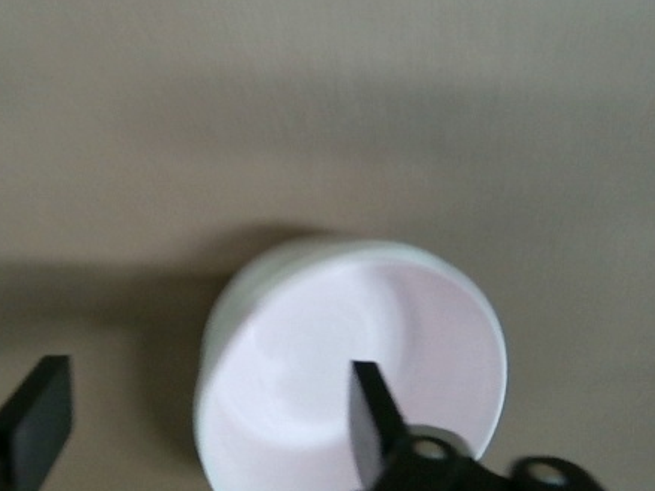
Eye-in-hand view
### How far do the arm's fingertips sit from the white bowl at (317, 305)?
3.3 inches.

